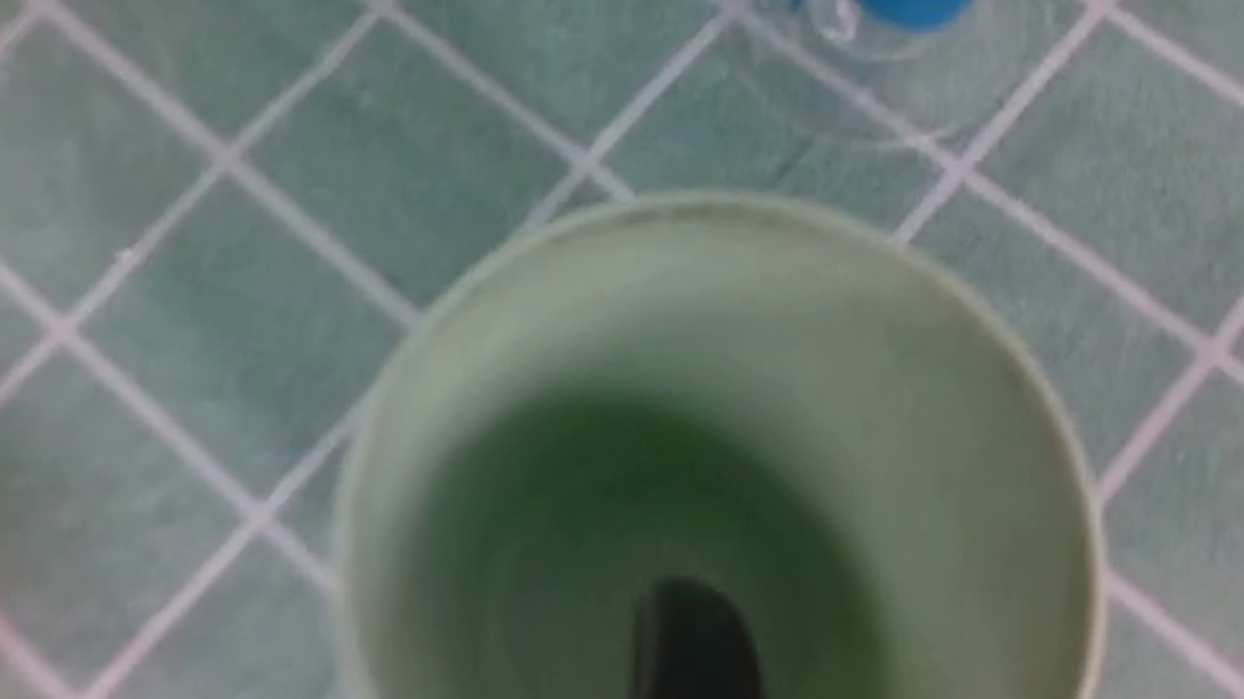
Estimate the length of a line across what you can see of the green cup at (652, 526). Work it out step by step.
True size ≈ 8.1 cm
Opposite edges: (336, 526), (1099, 526)
Size in pixels = 1099 - 336 = 763 px
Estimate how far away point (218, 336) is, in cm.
27.1
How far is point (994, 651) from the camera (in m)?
0.176
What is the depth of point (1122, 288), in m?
0.267
